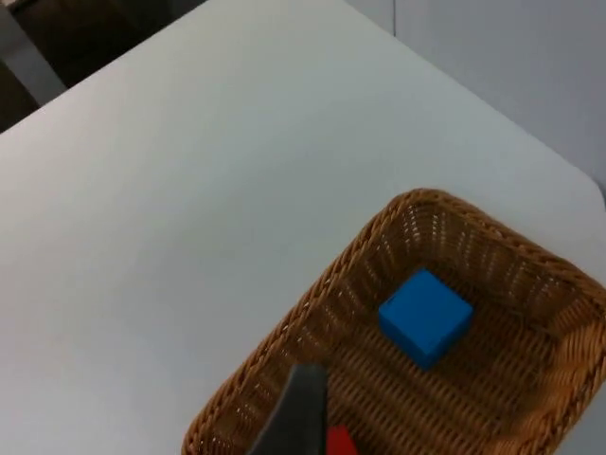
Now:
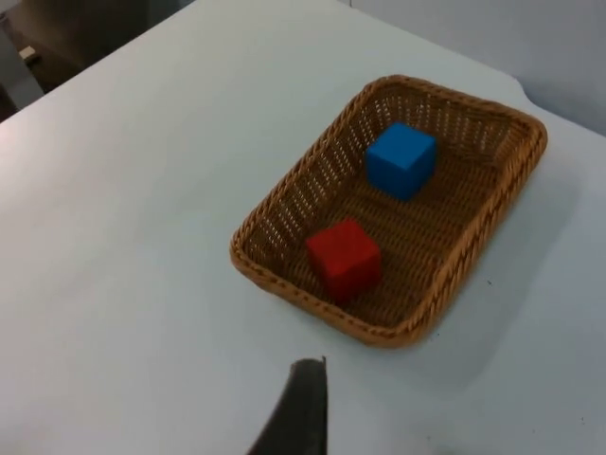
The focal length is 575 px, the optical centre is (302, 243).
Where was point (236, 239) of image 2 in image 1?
[192, 435]
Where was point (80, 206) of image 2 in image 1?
[33, 301]
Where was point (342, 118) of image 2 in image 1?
[353, 249]
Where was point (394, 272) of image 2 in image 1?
out of view
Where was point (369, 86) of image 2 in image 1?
[396, 203]
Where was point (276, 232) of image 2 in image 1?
[250, 408]
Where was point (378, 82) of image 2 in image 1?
[408, 198]
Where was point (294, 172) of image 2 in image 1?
[280, 333]
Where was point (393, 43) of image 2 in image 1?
[442, 102]
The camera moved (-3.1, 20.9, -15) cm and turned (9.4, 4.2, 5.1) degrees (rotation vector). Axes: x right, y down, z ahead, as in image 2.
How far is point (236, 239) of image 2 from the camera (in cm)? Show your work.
Match in image 1: (192, 435)
Lens distortion: small
Without the rotation = (192, 435) rotated by (-9.4, -4.2, -5.1) degrees = (161, 563)
Shift in y = 563 - 239 = 324 px
Pixels from centre = 563 - 243 = 320 px
Depth = (focal length · move down - pixels from centre · move ahead) / shift = (575 · 20.9 - 320 · (-15)) / 324 = (12017.5 - (-4800)) / 324 = 16817.5 / 324 = 51.9 cm
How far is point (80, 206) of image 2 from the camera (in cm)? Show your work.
Match in image 1: (33, 301)
Lens distortion: small
Without the rotation = (33, 301) rotated by (-9.4, -4.2, -5.1) degrees = (-20, 431)
Shift in y = 431 - 206 = 225 px
Pixels from centre = 431 - 243 = 188 px
Depth = (focal length · move down - pixels from centre · move ahead) / shift = (575 · 20.9 - 188 · (-15)) / 225 = (12017.5 - (-2820)) / 225 = 14837.5 / 225 = 65.9 cm
